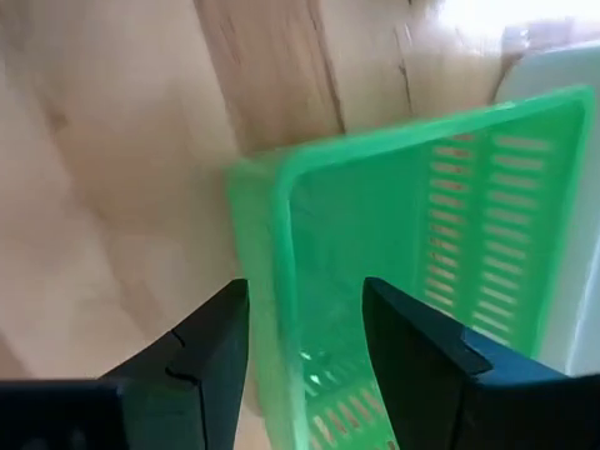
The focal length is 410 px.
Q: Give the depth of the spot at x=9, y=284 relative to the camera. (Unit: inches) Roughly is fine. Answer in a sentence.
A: The range from the camera to the spot at x=9, y=284 is 4 inches.
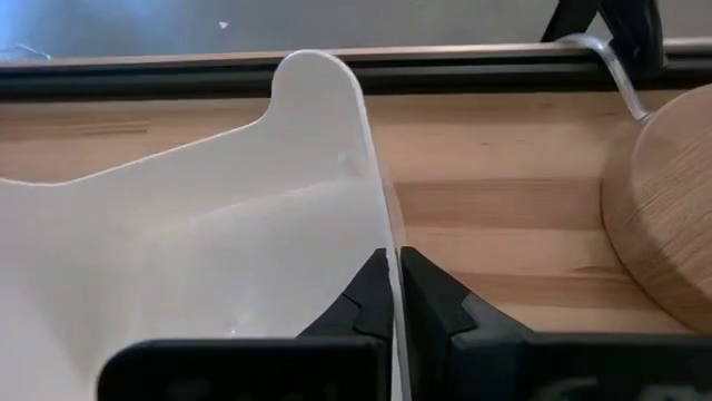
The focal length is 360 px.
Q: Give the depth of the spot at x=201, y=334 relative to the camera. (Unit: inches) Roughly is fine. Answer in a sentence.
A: The range from the camera to the spot at x=201, y=334 is 8 inches.
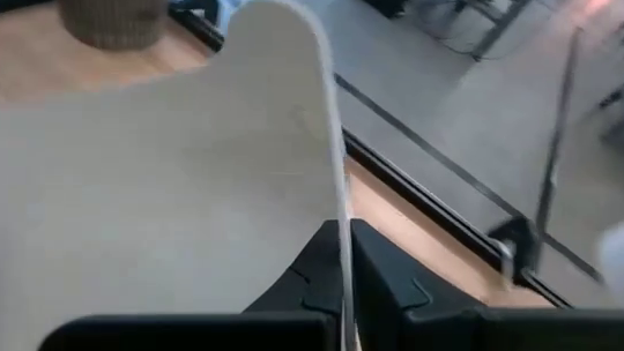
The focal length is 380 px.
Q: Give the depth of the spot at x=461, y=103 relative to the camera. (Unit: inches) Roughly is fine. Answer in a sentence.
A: The range from the camera to the spot at x=461, y=103 is 98 inches.
